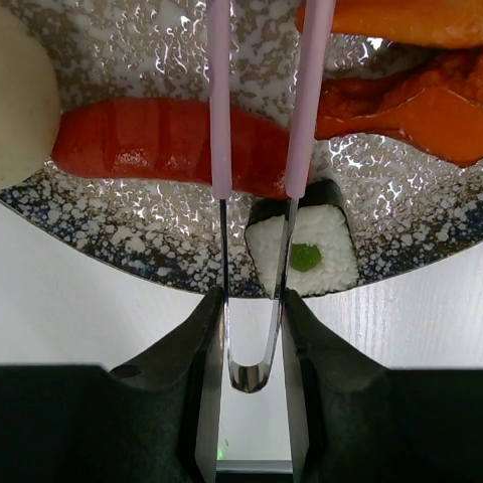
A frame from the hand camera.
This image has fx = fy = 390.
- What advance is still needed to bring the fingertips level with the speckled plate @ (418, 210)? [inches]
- ~1.5 inches
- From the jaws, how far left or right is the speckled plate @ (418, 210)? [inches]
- right: 2.7 inches
